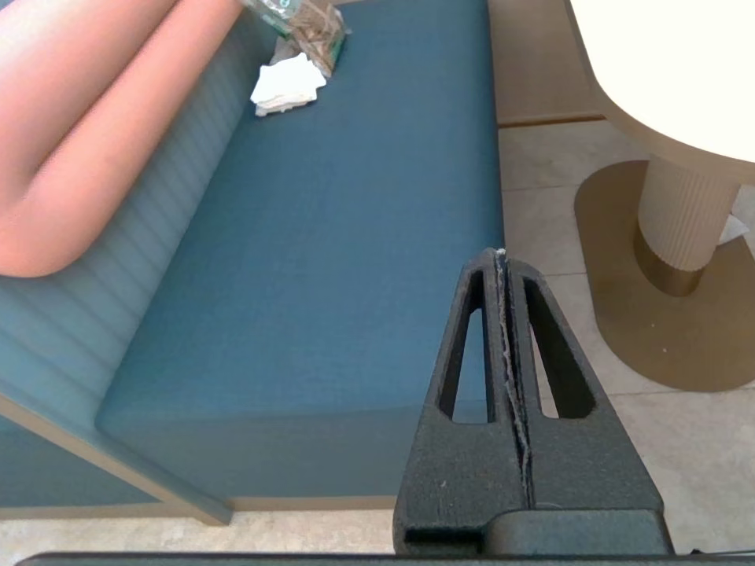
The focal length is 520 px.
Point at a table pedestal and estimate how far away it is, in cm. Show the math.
Pixel: (688, 317)
Opposite edges: (591, 292), (753, 260)
Span in pixels = sqrt((753 - 591)^2 + (292 - 260)^2) = 165 px
Physical span ≈ 39.0 cm
Distance from the camera = focal length * physical span / span in pixels = 520 * 39.0 / 165 = 122.9 cm
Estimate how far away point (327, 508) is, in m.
0.927
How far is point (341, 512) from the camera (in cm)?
93.6
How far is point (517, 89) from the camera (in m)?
1.599
